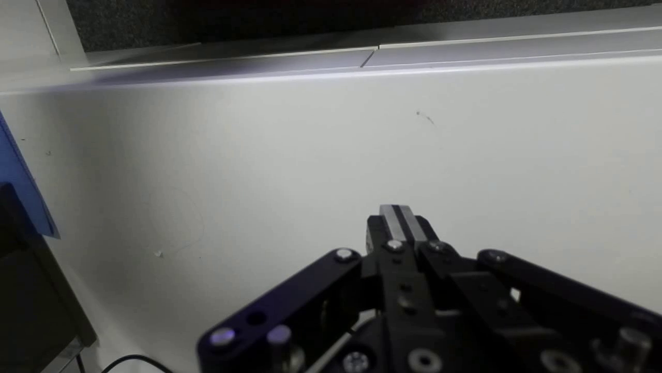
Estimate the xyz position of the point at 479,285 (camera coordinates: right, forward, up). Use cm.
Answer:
(4.3, 9.8, -2.8)

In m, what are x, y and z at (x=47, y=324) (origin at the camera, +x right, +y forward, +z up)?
(-0.440, 0.561, -0.218)

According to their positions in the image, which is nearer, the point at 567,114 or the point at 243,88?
the point at 567,114

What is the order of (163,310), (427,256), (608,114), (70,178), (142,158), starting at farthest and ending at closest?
(163,310) → (70,178) → (142,158) → (608,114) → (427,256)

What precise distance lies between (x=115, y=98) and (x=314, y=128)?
231 millimetres

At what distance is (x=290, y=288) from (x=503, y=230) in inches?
13.04

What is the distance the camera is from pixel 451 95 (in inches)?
12.66

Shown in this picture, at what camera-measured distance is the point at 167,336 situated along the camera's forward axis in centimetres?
58.8

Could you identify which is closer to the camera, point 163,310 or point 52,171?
point 52,171

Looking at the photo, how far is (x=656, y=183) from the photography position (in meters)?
0.317

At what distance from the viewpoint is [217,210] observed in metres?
0.442

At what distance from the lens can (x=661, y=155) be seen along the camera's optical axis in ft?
1.006

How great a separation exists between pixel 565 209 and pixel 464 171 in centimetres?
10.3

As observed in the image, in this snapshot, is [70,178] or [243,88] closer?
[243,88]

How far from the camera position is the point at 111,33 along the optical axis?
1167 mm

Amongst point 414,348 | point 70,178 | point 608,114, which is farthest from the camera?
point 70,178

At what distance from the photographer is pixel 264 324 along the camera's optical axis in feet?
0.288

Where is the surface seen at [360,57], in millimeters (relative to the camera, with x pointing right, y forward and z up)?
(41, 415, 151)

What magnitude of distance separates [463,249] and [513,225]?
0.057 meters

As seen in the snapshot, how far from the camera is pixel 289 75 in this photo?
1.145 feet

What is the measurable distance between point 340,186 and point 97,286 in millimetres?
450

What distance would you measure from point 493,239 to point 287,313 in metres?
0.343

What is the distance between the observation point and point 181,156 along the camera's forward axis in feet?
1.367
